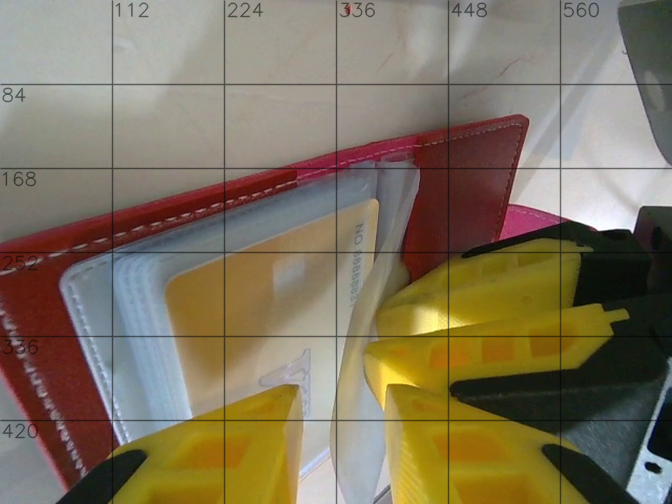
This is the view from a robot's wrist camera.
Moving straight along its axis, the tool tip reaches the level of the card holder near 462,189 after 0.063 metres.
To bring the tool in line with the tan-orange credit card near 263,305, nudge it left.
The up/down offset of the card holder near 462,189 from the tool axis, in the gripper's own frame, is 0.031 metres up.
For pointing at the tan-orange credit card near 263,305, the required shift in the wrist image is up.
